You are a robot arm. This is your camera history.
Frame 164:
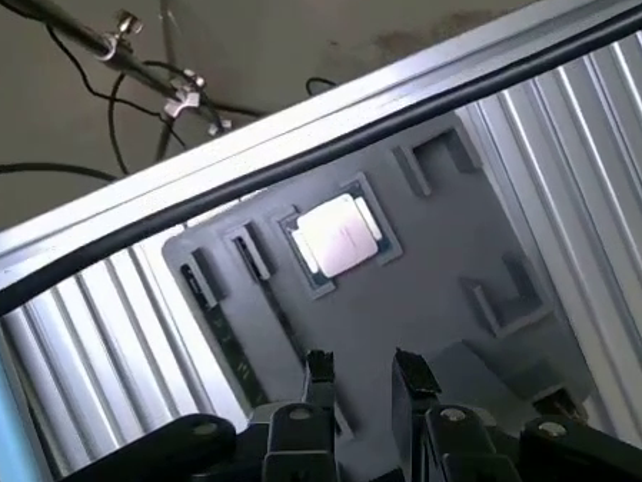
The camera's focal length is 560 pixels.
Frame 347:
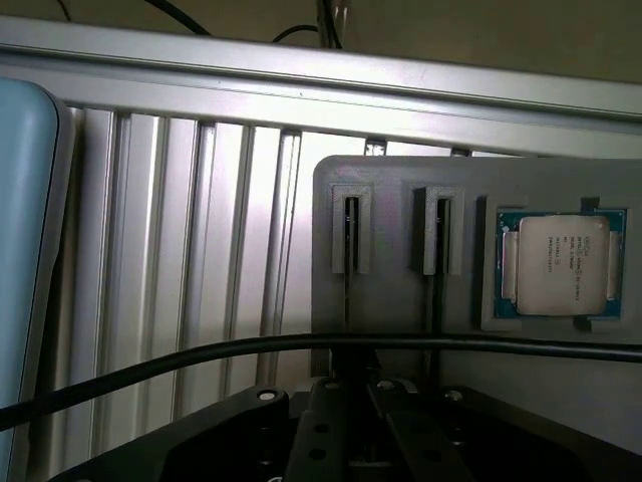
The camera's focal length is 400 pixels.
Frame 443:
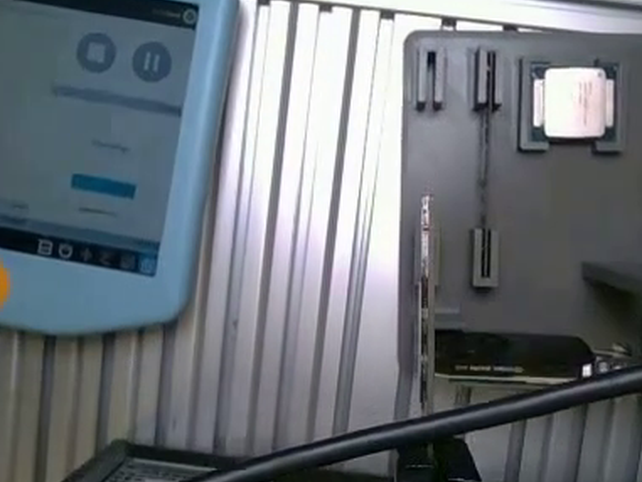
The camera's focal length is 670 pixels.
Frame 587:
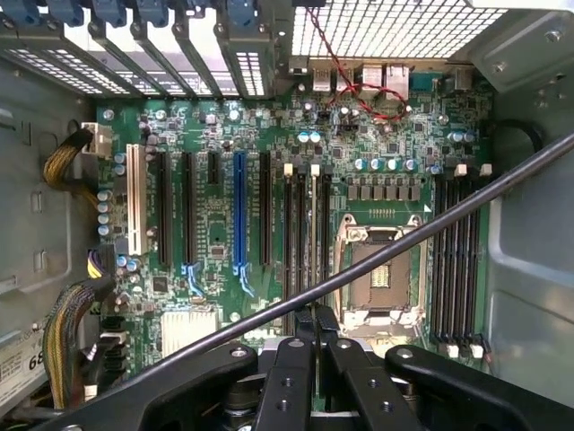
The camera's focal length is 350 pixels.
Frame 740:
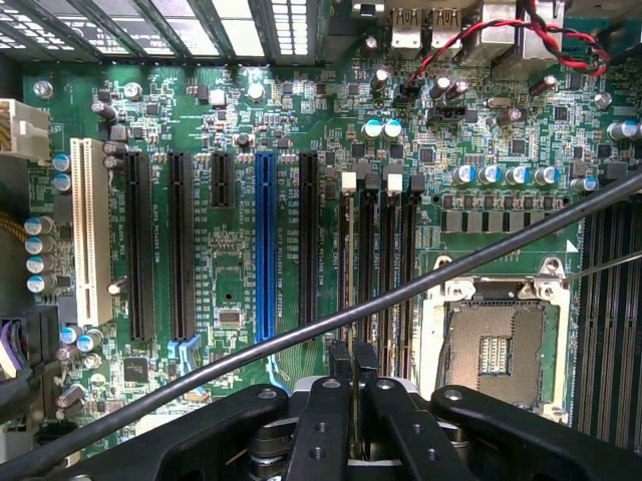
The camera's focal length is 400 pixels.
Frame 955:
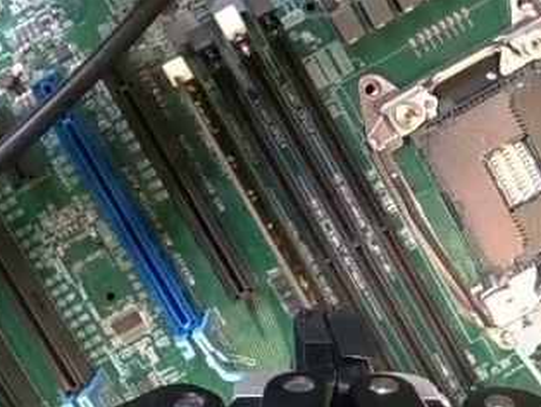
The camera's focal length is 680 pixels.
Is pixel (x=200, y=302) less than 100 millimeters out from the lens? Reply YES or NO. NO
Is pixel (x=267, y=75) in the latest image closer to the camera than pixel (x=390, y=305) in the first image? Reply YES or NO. YES
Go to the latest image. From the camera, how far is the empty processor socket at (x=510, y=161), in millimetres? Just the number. 219
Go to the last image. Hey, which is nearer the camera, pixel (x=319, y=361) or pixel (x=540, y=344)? pixel (x=319, y=361)
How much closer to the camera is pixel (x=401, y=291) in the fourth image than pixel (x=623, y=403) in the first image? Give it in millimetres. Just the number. 82
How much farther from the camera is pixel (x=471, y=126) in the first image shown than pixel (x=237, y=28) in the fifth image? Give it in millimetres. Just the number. 207
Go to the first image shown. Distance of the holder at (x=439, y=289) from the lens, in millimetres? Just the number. 361
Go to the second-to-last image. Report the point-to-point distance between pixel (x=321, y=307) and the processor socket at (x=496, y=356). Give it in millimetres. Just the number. 94
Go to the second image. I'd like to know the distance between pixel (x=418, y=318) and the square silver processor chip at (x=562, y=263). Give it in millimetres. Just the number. 65
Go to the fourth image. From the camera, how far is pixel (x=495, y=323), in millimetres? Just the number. 285
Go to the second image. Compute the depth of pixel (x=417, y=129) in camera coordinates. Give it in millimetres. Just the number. 183
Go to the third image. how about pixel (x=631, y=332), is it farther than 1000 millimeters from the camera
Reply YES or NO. NO
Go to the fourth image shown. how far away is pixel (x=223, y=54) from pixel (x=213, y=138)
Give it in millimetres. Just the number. 99
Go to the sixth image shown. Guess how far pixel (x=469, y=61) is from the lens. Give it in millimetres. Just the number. 211
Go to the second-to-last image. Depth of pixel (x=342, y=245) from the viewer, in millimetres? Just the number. 195
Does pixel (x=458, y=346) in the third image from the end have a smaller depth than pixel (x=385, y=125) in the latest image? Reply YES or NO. NO
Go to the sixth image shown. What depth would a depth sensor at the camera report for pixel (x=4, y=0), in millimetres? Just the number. 210
